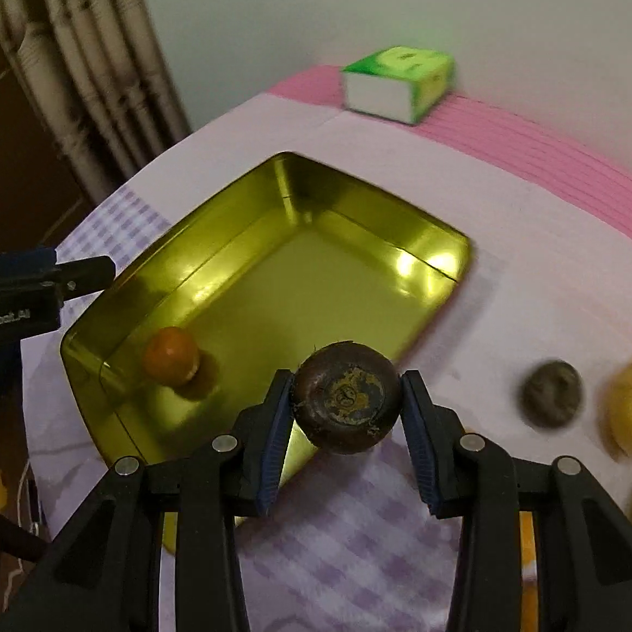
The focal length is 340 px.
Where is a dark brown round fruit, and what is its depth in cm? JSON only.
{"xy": [347, 397], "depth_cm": 10.3}
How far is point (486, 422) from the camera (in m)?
0.18
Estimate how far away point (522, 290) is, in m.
0.22
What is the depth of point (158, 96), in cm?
80.6
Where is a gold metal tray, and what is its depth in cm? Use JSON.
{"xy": [301, 257], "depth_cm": 25.2}
